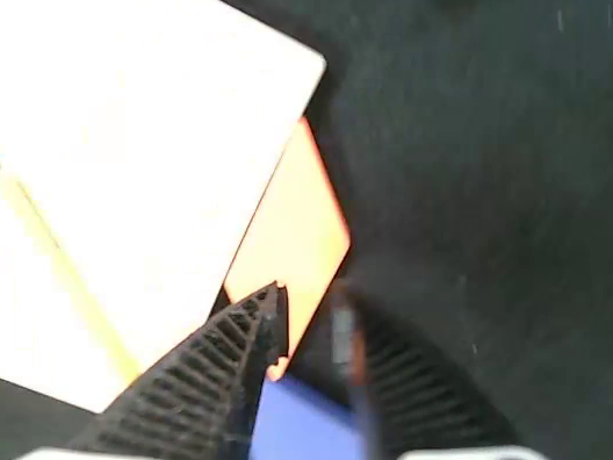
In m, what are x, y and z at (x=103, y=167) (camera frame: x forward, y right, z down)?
(0.135, -0.051, -0.016)

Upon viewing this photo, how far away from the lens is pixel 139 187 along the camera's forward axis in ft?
0.449

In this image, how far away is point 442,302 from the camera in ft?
0.482

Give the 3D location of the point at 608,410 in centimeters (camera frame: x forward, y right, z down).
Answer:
(15.8, 9.2, 5.5)

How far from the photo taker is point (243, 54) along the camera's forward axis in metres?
0.123

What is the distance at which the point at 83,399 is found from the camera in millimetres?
164

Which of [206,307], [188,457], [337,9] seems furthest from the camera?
[206,307]

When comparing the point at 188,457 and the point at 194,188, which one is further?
the point at 194,188

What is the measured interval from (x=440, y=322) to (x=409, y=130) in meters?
0.056

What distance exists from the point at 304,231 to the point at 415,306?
38mm

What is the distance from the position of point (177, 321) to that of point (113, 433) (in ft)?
0.221

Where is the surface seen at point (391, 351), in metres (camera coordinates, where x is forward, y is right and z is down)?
(0.105, 0.017, 0.024)

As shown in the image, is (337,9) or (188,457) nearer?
(188,457)

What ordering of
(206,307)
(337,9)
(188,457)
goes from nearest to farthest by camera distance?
(188,457)
(337,9)
(206,307)

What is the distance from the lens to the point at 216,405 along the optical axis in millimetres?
92

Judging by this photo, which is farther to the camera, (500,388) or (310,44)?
(500,388)

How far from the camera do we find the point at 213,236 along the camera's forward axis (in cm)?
14.1

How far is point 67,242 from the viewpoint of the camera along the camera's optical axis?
144 mm

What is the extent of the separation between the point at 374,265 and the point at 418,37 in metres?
0.059

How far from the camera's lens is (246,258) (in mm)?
144

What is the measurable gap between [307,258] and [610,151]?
0.265 feet

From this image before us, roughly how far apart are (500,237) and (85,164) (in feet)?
0.357

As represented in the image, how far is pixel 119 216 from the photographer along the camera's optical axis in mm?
140
